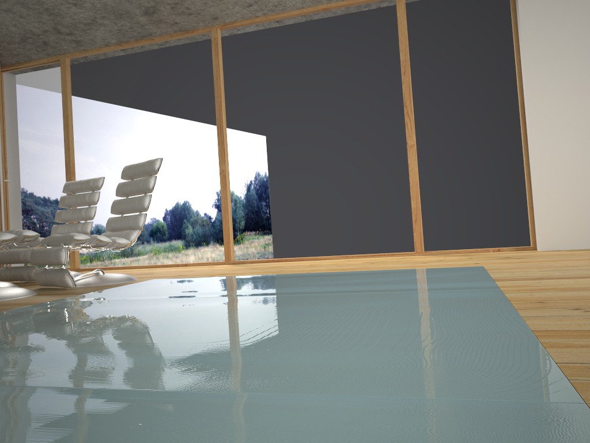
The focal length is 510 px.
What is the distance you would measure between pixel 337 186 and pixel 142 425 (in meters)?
4.07

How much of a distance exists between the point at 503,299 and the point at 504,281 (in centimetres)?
58

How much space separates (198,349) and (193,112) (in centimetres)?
418

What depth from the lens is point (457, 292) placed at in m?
2.24

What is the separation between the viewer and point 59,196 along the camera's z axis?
67.2ft

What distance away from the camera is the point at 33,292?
3.39 metres

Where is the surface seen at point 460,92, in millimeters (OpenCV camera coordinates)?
(1478, -1021, 4574)

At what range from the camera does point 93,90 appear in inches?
224

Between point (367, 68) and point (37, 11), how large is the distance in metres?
3.08

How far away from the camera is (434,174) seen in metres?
4.62

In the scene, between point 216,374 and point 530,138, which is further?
point 530,138

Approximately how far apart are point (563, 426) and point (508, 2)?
177 inches

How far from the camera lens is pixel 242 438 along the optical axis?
82 cm

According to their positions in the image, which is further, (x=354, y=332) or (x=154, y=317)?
(x=154, y=317)

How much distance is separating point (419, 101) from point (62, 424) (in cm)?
427

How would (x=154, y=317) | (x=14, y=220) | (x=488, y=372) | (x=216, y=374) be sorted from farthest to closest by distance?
(x=14, y=220), (x=154, y=317), (x=216, y=374), (x=488, y=372)

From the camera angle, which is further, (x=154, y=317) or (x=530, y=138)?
(x=530, y=138)

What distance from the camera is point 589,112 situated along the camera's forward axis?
414 centimetres

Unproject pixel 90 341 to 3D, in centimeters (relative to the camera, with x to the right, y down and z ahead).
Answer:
(-68, 45, 169)

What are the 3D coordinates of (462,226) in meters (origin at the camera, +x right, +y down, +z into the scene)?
(1.49, 0.18, 4.54)

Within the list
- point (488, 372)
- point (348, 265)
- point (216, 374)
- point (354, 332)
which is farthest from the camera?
point (348, 265)

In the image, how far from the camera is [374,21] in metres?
4.81

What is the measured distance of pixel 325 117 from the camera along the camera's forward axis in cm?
492
